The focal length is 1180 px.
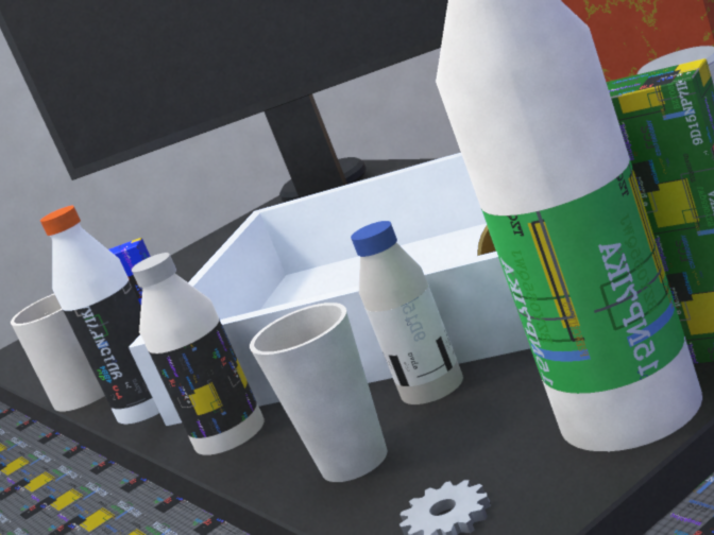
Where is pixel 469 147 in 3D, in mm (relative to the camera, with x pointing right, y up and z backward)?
(62, 66, -647)

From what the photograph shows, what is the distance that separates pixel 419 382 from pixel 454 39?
0.931ft

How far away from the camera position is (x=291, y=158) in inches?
53.36

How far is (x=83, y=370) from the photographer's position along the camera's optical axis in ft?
3.54

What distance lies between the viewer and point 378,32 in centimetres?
128.7

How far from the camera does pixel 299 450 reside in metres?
0.84

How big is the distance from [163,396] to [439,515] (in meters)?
0.34

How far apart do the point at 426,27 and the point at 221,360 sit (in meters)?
0.56

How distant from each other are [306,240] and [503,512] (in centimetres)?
56.8

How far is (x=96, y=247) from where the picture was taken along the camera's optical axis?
975 millimetres

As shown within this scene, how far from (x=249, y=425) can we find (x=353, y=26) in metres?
0.56

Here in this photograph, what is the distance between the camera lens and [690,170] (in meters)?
0.69

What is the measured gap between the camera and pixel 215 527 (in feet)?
9.30

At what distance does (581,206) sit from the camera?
2.081ft

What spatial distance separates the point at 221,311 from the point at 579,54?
21.23 inches

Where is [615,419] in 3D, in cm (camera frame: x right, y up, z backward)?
(14.9, -8.8, -67.7)

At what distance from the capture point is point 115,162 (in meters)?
1.36

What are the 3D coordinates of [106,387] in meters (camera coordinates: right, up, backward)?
(-0.212, -0.102, -0.999)
